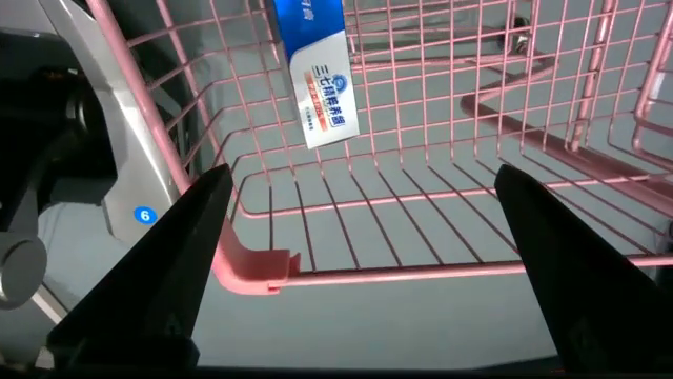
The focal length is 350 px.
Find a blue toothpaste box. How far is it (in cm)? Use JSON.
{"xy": [309, 19], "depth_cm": 19.9}
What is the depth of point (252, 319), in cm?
130.2
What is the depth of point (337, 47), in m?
0.211
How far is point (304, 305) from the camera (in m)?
1.289
